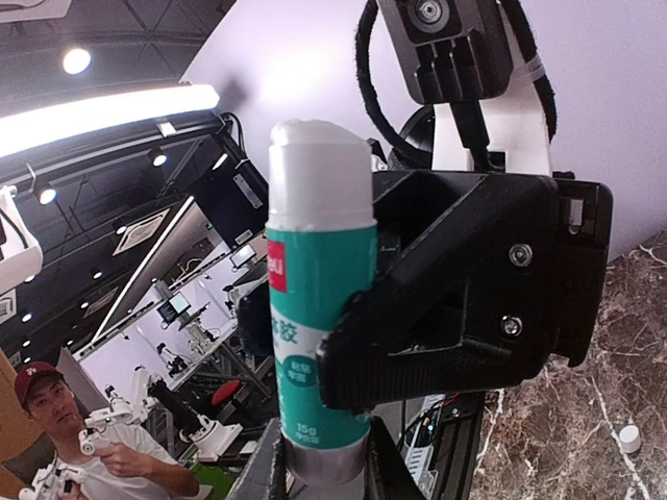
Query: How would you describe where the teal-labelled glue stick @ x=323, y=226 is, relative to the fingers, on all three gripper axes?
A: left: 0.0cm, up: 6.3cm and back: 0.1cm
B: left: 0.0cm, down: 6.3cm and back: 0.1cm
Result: A
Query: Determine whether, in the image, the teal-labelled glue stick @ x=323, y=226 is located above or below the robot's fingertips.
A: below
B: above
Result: B
